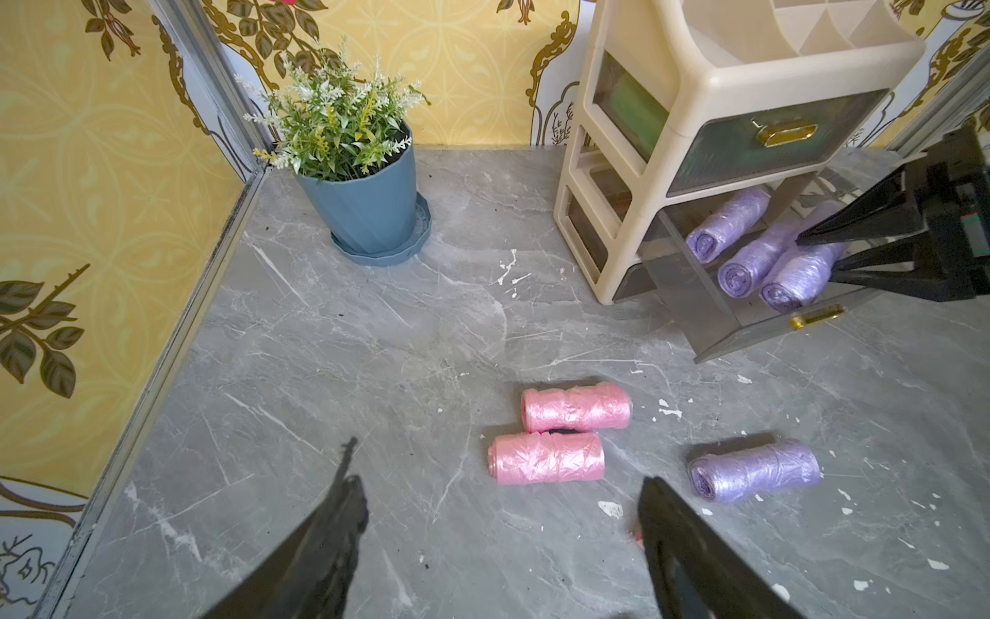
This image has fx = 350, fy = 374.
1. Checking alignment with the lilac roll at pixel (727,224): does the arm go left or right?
right
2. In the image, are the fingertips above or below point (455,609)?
above
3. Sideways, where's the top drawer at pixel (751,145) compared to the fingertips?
0.205 metres to the right
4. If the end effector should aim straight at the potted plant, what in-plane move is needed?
0.151 metres to the left, 0.087 metres up
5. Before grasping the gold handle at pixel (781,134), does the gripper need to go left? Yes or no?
no
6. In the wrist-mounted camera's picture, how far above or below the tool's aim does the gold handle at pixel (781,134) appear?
0.074 metres up
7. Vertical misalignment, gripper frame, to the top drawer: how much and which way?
0.066 metres up
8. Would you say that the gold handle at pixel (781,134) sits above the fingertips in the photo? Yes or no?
yes
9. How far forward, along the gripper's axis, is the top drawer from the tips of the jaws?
0.240 metres
